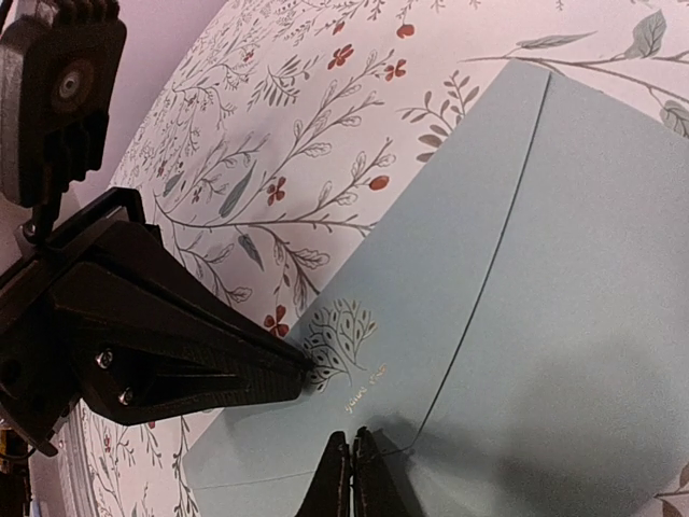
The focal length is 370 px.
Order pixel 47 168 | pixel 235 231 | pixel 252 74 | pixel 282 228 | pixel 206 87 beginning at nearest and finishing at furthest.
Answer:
1. pixel 47 168
2. pixel 282 228
3. pixel 235 231
4. pixel 252 74
5. pixel 206 87

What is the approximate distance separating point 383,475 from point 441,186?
0.082 meters

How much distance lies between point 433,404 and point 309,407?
4.3 centimetres

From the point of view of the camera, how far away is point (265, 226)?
0.528 ft

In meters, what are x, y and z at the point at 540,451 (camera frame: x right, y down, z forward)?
(0.044, 0.044, 0.067)

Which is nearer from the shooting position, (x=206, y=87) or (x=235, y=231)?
(x=235, y=231)

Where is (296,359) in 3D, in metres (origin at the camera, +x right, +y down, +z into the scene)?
(-0.015, 0.031, 0.107)

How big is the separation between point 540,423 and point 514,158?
0.071 m

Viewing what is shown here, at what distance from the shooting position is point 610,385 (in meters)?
0.062

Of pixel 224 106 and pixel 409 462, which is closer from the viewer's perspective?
pixel 409 462

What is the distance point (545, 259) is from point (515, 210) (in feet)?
0.054

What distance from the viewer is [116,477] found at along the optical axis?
7.65 inches

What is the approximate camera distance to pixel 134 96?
455 mm

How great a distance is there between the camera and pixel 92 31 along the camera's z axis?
6.2 centimetres

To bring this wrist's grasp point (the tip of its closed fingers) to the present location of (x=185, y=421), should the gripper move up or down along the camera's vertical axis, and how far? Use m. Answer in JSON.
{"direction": "down", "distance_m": 0.029}

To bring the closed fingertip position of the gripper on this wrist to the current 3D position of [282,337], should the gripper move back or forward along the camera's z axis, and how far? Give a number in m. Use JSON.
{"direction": "forward", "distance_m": 0.038}

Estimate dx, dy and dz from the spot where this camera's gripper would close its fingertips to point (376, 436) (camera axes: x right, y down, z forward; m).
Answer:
(0.007, -0.001, 0.002)

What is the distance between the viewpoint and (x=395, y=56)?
14.4 cm

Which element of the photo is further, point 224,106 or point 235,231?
point 224,106

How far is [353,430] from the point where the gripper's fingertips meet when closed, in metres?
0.007

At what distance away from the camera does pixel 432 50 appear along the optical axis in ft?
0.431

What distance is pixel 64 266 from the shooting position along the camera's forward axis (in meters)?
0.090

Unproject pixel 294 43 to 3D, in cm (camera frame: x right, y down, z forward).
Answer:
(-3.4, -14.0, 21.3)

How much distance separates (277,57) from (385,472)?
242mm

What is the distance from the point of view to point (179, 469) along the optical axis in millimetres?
150

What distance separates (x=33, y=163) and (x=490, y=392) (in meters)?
0.127

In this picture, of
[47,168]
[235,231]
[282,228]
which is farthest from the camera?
[235,231]
